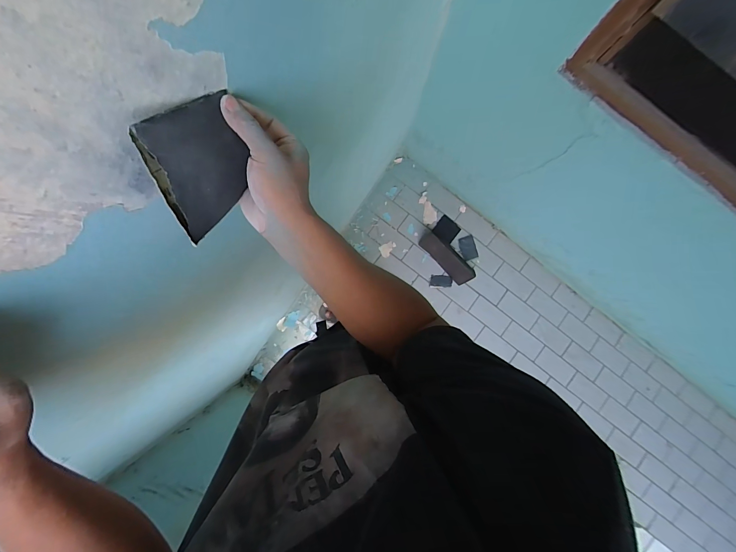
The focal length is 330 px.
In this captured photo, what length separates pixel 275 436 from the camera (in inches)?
12.70

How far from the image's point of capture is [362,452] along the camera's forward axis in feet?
0.796

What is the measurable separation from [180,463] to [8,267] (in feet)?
2.525

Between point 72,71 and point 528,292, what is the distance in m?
1.644

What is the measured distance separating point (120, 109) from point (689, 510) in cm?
235.5

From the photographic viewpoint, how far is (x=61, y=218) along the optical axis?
239mm

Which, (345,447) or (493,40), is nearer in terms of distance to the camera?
(345,447)

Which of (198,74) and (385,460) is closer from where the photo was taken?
(385,460)

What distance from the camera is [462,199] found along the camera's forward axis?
1.544 metres

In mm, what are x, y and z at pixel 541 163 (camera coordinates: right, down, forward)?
(593, -385, 1114)

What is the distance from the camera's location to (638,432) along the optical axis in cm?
150.4

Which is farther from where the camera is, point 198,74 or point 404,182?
point 404,182

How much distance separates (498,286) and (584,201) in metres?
0.566

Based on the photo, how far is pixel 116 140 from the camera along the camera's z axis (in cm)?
24.2

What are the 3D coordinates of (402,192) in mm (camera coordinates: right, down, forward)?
(166, -402, 1563)

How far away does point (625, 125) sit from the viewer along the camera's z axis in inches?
30.06

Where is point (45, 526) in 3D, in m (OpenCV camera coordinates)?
(-0.264, 0.205, 0.266)

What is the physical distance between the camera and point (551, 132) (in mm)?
1019

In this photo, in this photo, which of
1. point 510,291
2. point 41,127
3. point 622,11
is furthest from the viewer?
point 510,291

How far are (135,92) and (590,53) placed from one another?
85.2 centimetres

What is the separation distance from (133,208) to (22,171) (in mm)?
95

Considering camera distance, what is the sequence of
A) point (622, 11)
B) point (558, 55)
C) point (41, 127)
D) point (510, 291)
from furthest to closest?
point (510, 291)
point (558, 55)
point (622, 11)
point (41, 127)

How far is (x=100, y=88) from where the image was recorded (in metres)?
0.210
